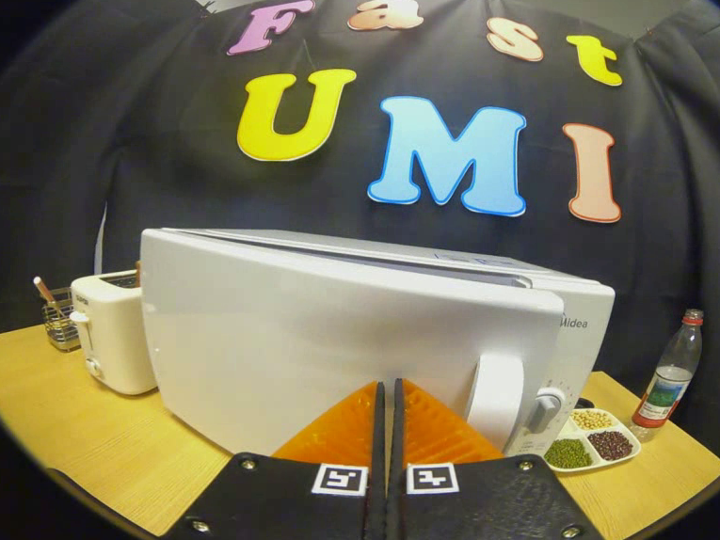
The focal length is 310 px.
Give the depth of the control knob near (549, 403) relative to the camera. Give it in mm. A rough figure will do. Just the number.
163
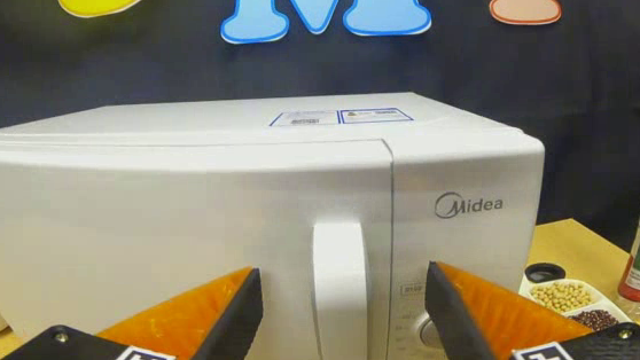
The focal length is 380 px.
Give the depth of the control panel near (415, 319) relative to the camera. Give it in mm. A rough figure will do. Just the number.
164
